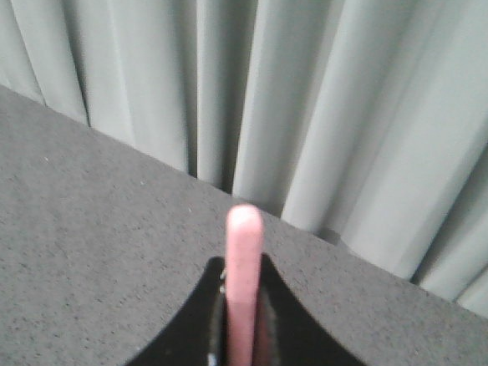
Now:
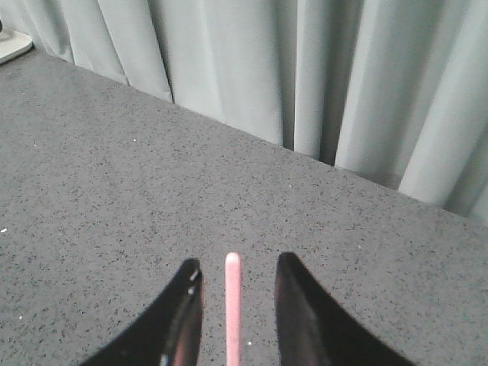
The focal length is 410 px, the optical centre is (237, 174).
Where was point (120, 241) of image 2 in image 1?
[24, 254]
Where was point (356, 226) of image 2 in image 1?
hidden
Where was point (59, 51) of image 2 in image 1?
out of view
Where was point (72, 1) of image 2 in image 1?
out of view
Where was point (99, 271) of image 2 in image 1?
[1, 283]
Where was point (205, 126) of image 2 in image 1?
[118, 150]
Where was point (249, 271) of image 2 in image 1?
[144, 285]
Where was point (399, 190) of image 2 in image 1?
[281, 218]
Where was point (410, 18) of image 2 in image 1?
[288, 81]
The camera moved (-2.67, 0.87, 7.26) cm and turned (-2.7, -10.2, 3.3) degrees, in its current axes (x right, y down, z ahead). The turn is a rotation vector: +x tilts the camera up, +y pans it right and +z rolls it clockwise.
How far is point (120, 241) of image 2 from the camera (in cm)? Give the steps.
Match in image 1: (24, 254)
Lens distortion: small
Corrected for the turn = (24, 254) rotated by (2.7, 10.2, -3.3) degrees = (115, 238)
Parallax in x = 115 - 120 = -5 px, too small to triangulate
Depth by eye ~ 45.7 cm
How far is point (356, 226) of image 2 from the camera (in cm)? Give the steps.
Match in image 1: hidden, so can't triangulate
Depth by eye ~ 46.1 cm
